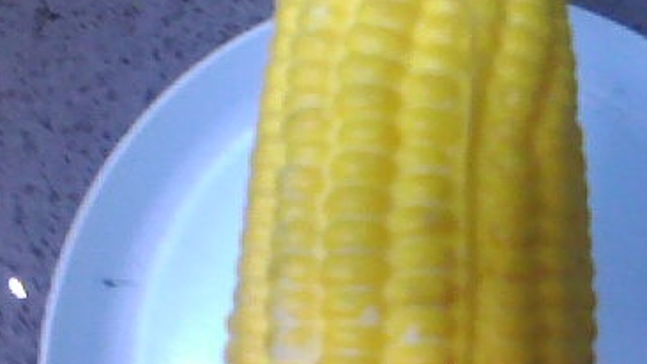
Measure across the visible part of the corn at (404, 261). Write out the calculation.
Actual span: about 4.1 cm
Opposite edges: (241, 261), (590, 263)
Apparent span = sqrt((590 - 241)^2 + (263 - 261)^2) = 349 px
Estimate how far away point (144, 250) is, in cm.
22.1
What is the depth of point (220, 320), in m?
0.219
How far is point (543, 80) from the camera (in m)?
0.103
